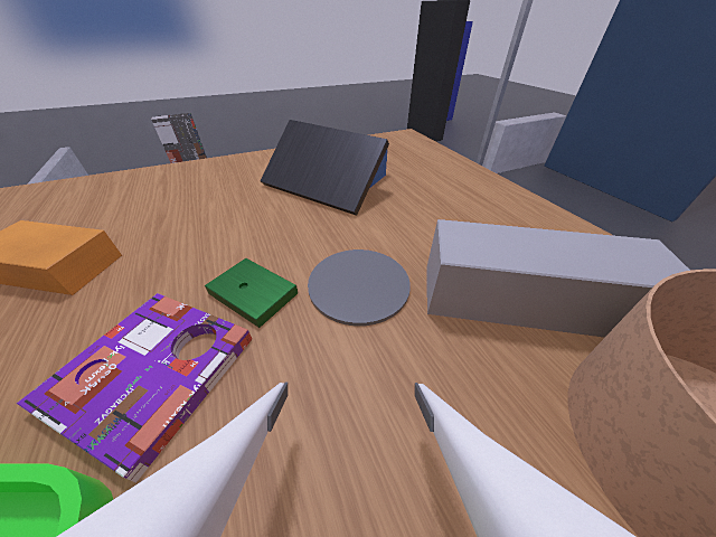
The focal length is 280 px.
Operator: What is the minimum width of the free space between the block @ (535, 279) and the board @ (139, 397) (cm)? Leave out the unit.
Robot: 13
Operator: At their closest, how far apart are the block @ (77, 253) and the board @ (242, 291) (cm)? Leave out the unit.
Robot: 11
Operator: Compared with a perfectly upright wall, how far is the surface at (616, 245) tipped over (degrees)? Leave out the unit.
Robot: 90
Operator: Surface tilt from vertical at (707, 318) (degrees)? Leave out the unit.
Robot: 2
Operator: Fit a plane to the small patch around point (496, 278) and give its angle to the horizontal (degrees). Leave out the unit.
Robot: 90
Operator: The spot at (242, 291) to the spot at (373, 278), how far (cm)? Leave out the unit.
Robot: 11
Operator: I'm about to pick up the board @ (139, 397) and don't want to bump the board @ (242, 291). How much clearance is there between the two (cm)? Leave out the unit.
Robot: 1
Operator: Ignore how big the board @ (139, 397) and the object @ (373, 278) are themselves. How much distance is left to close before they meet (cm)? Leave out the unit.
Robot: 5
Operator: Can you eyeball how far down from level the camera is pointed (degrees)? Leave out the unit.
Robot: 42
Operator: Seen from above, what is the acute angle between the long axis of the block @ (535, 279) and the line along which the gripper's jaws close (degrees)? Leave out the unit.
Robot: 10
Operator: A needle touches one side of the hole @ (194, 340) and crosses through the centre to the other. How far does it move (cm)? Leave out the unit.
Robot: 3
